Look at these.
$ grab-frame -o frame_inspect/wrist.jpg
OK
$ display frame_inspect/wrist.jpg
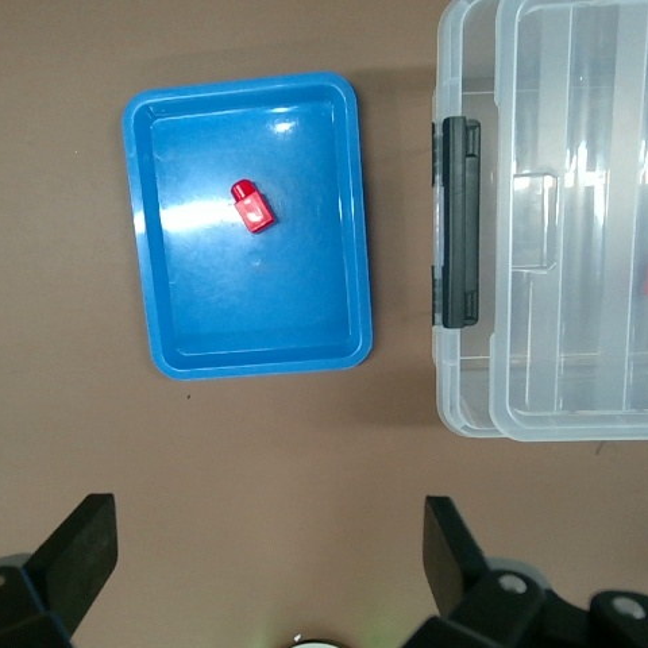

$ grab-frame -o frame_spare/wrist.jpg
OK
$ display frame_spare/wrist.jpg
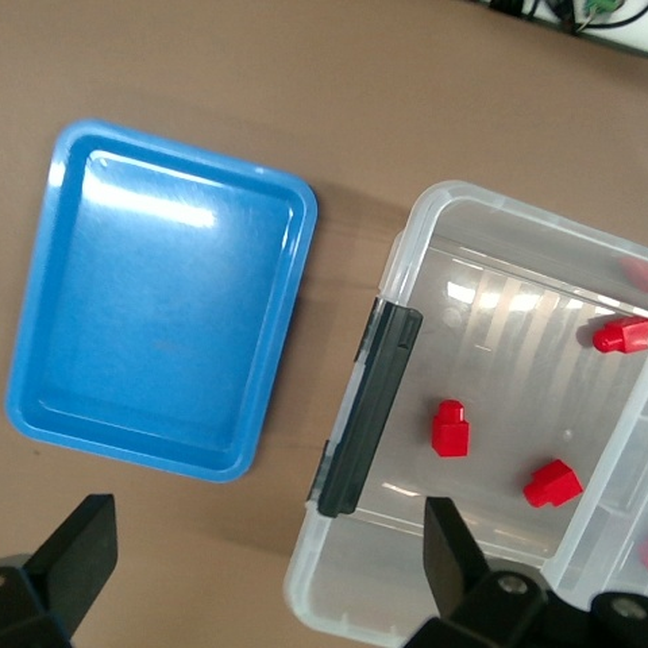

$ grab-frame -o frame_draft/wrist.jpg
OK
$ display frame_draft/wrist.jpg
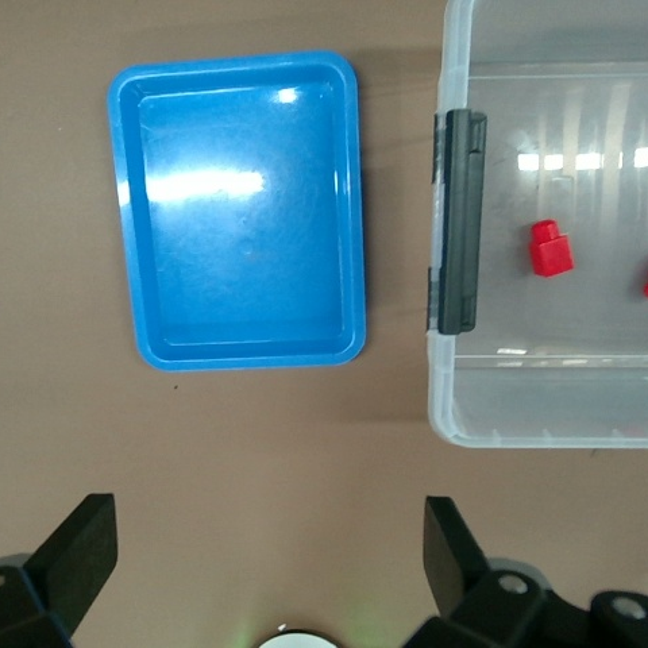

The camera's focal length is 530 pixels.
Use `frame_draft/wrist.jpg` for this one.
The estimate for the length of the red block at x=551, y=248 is 6.1cm.
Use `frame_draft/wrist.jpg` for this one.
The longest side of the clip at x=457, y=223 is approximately 17.7cm.
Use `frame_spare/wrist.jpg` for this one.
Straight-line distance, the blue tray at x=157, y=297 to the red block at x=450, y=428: 34.1cm.
